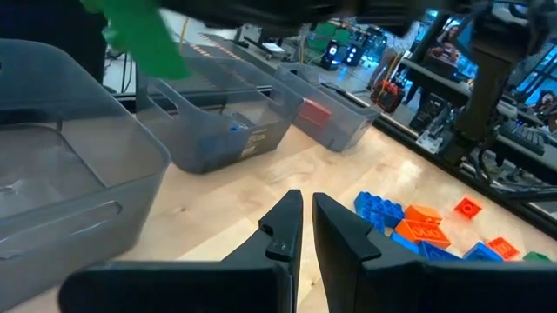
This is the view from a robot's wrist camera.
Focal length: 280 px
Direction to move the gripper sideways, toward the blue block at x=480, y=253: right.
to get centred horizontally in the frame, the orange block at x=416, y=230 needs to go left.
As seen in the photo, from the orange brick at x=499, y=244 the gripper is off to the left.
